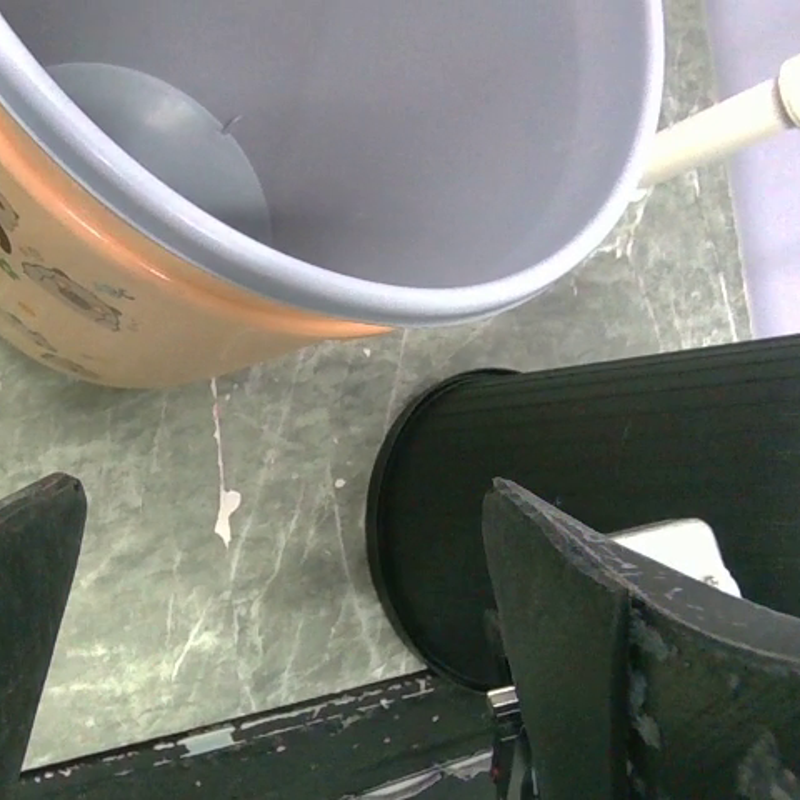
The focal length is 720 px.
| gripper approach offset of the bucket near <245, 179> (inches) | 13.3 |
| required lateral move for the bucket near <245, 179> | left |
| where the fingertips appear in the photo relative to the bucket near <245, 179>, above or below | below |
